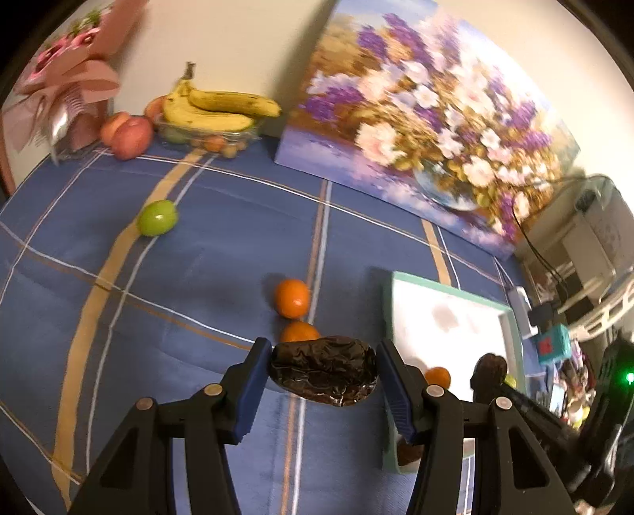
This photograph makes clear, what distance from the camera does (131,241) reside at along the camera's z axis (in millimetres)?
217

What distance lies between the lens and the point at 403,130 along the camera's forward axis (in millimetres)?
326

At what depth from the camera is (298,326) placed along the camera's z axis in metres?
0.218

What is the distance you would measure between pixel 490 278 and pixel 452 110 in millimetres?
350

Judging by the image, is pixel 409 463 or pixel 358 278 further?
pixel 358 278

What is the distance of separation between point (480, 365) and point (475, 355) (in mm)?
178

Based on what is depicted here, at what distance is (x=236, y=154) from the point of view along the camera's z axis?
0.355m

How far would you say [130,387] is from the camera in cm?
15.2

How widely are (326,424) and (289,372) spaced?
0.134 metres

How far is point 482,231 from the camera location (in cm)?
44.8

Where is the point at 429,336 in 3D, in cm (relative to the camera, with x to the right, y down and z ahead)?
(14.3, 7.6, 29.0)

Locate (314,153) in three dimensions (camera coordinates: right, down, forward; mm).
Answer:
(-9, -205, 363)

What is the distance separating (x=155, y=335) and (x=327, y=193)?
0.313 m

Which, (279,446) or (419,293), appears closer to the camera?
(279,446)

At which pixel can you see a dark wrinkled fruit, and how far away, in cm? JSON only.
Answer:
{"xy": [323, 374], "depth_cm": 10.6}

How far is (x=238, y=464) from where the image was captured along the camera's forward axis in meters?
0.155

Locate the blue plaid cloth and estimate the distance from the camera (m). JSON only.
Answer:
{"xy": [222, 253], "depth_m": 0.255}

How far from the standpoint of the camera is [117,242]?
0.687 feet

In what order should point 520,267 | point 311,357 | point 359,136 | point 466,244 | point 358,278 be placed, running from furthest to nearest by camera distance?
point 520,267 > point 466,244 > point 359,136 > point 358,278 > point 311,357
